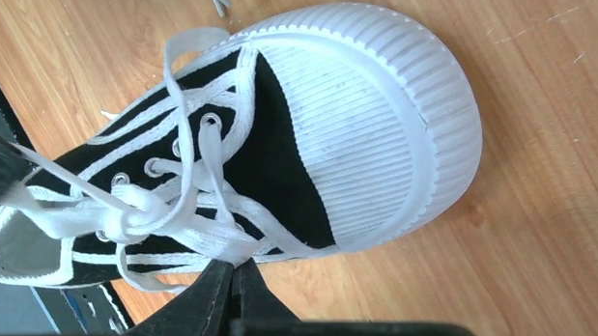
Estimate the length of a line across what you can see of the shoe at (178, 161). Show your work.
Actual size ≈ 13.9 cm
Edge pixels: (4, 200), (472, 96)
Apparent size = sqrt((472 - 4)^2 + (200 - 96)^2) = 479 px
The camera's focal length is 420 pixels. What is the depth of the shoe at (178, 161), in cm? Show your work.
Depth = focal length * actual size / apparent size = 420 * 13.9 / 479 = 12.2 cm
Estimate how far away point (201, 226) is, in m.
0.144
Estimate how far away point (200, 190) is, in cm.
15.8
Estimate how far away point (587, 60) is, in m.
0.121
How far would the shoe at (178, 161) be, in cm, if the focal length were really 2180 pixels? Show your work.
Depth = focal length * actual size / apparent size = 2180 * 13.9 / 479 = 63.3 cm
